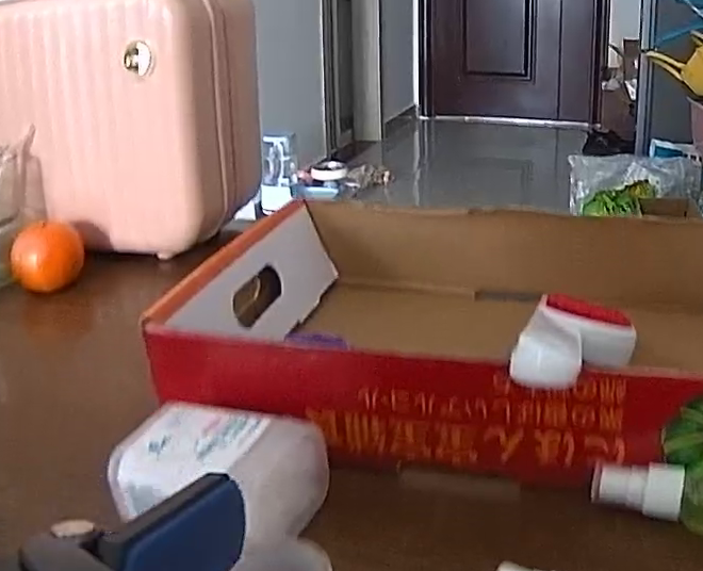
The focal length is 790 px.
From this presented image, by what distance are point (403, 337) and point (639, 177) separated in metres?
2.404

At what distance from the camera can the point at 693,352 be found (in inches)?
18.59

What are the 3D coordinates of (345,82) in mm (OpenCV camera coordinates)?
(-50, -1053, 4061)

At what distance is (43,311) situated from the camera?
1.961 ft

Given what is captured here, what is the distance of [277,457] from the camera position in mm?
326

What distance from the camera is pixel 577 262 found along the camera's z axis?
0.540 meters

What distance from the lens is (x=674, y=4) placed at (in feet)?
8.798

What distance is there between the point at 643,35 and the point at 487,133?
5.669ft

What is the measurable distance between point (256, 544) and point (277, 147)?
114.39 inches

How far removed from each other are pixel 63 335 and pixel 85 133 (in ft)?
0.603

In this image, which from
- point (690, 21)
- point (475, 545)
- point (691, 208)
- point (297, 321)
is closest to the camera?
point (475, 545)

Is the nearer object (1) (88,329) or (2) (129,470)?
(2) (129,470)

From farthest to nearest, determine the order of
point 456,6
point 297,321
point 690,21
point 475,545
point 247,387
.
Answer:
point 456,6, point 690,21, point 297,321, point 247,387, point 475,545

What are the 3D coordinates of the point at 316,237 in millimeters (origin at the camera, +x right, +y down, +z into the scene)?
(-26, -36, 590)

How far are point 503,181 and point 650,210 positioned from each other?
4.268 feet

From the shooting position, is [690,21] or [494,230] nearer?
[494,230]

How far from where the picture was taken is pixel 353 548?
1.100ft

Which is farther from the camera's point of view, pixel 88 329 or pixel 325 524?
pixel 88 329

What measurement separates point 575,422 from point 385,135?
168.04 inches

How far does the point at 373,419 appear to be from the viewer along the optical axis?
370 mm

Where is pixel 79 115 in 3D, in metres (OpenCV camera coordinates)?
(-0.236, -0.142, 0.641)

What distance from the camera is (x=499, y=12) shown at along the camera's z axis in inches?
180.59

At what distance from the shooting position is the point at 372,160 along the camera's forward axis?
4.016m
